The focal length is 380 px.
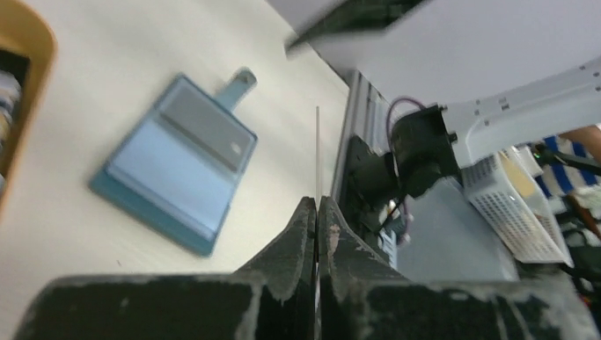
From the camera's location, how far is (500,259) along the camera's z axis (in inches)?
31.87

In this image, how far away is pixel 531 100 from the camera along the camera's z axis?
0.386 meters

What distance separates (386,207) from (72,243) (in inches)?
15.24

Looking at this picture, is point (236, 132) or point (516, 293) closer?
point (516, 293)

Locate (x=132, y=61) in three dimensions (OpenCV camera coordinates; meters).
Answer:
(-0.153, -0.099, 0.352)

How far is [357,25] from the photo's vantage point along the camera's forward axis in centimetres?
20.4

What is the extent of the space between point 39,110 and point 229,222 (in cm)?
16.6

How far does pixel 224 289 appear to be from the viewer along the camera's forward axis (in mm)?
34

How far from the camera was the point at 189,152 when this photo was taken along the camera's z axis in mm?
338

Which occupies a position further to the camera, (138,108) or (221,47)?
(221,47)

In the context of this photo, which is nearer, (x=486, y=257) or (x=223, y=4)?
(x=223, y=4)

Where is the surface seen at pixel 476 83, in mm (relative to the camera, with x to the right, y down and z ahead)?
(341, -167, 710)

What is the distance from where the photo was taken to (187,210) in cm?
31.0

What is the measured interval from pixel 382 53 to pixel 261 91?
33.2cm

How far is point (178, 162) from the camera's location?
0.325m

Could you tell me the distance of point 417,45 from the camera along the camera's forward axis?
2.242 ft

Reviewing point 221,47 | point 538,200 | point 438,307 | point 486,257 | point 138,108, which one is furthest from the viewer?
point 538,200

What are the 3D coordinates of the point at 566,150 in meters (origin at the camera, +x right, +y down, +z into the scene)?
(0.990, -0.072, 1.346)

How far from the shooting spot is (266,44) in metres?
0.539

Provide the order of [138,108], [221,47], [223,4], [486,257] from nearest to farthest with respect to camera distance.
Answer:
[138,108] → [221,47] → [223,4] → [486,257]

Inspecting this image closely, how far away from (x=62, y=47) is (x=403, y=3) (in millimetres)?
269

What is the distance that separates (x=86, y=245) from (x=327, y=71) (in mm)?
477

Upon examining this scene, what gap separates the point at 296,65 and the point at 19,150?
41.3 cm
